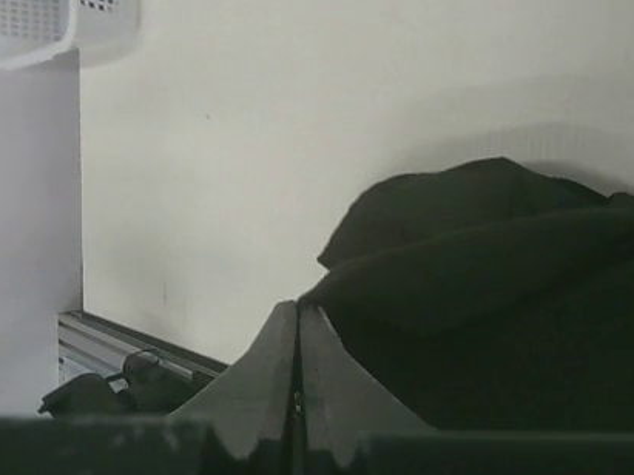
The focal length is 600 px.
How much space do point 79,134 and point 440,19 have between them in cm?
58.4

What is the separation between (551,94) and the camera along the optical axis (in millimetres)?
416

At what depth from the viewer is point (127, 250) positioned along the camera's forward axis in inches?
30.82

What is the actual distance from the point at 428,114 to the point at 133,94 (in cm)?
42.5

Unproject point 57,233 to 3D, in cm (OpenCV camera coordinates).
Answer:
(-40.8, -0.6, 92.9)

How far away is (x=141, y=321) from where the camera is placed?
30.63 inches

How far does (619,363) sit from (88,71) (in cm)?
73.0

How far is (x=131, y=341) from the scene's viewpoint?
78.5 cm

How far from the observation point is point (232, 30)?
2.032ft

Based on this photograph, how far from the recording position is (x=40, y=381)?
0.95 metres

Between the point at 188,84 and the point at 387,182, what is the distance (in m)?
0.30

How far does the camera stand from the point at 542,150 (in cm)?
42.4

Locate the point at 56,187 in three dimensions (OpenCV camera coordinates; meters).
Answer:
(-0.406, -0.078, 0.916)

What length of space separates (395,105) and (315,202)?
121 millimetres

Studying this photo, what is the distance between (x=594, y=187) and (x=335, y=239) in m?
0.21

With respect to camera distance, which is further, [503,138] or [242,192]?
[242,192]

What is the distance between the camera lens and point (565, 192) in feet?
1.30

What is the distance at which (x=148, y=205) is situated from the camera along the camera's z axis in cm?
74.3

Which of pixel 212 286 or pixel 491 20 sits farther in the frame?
pixel 212 286

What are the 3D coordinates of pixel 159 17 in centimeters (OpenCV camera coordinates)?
(-18.7, -26.1, 69.8)

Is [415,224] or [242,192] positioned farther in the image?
[242,192]
